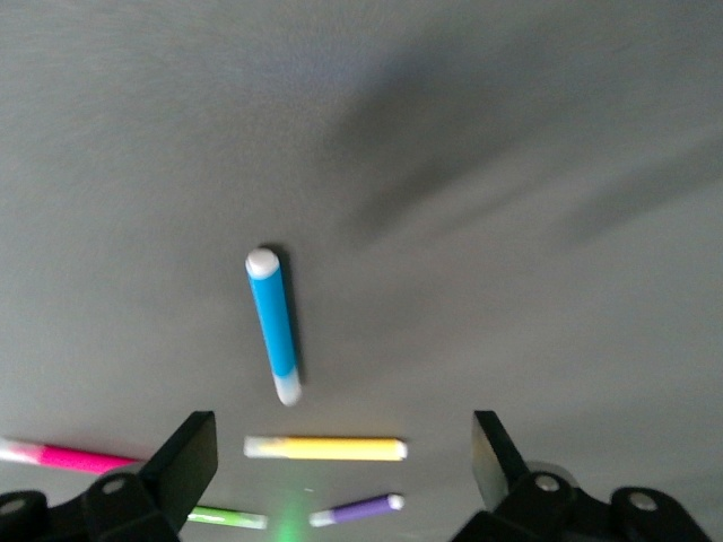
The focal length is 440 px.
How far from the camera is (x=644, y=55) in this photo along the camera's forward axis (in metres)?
0.13

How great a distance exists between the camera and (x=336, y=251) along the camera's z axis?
197 millimetres

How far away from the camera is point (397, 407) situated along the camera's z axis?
1.020 ft

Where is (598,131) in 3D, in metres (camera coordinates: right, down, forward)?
(0.082, -0.049, 0.152)

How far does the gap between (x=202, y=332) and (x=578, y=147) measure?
206mm

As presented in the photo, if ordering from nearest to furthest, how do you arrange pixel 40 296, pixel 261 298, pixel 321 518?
1. pixel 261 298
2. pixel 40 296
3. pixel 321 518

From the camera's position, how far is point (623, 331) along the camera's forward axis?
0.24m

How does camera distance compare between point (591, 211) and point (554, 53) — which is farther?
point (591, 211)

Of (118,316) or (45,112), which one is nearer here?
(45,112)

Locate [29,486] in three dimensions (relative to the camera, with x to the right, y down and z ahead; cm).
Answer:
(-35.1, 22.4, 45.5)

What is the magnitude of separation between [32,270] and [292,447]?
0.746 ft

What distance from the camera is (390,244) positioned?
194 millimetres

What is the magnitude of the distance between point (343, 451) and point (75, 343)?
208 millimetres

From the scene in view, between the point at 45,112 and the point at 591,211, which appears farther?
the point at 591,211

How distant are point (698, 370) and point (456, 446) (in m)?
0.18

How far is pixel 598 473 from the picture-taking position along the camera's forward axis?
1.344 feet

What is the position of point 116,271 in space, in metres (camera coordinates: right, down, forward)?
(-0.120, -0.001, 0.210)

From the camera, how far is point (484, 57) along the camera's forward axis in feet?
0.44

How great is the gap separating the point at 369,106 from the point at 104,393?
277 millimetres

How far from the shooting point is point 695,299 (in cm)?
21.8

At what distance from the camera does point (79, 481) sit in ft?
1.44

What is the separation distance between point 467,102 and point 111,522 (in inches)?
5.94

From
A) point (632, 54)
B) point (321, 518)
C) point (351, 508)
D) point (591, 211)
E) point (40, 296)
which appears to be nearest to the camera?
point (632, 54)
